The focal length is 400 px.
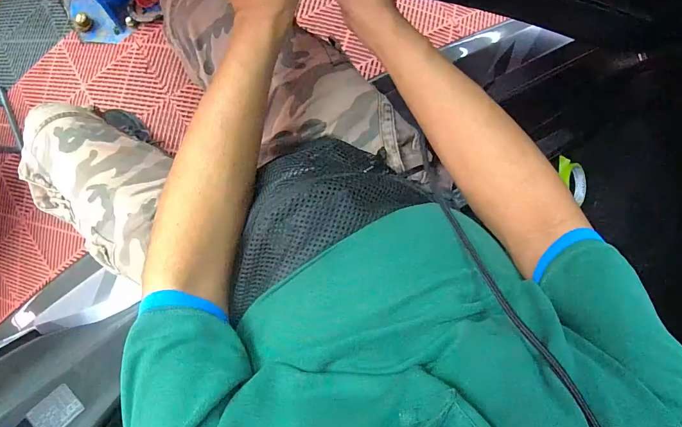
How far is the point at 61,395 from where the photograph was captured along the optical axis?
372mm

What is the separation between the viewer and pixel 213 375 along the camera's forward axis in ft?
0.751

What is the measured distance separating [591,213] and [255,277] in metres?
0.757

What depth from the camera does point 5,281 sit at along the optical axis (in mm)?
891

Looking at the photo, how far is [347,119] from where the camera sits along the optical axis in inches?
15.91

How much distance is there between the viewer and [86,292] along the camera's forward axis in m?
0.643

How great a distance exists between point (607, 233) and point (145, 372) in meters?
0.922

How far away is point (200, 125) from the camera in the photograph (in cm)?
29.3

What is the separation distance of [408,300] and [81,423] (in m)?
0.438

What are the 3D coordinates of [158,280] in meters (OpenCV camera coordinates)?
(-0.137, 0.049, 0.271)

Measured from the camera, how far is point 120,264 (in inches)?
15.51

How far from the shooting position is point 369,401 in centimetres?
22.0

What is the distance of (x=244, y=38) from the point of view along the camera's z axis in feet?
0.981

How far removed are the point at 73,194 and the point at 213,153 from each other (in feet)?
0.812

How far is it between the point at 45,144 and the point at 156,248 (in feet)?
0.939

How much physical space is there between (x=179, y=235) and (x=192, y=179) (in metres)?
0.044

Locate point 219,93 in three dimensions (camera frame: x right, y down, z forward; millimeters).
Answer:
(-95, -98, 297)

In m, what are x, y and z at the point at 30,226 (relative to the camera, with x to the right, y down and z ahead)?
(-0.906, 0.009, 0.894)
